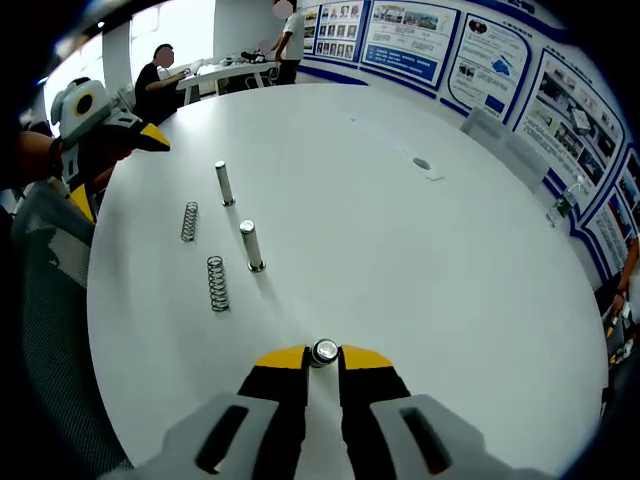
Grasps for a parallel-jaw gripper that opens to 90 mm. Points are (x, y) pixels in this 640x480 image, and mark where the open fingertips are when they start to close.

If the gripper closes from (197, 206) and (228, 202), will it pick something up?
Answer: No

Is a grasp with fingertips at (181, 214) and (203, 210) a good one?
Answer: Yes

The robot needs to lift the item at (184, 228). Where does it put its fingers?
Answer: [[177, 223], [204, 219]]

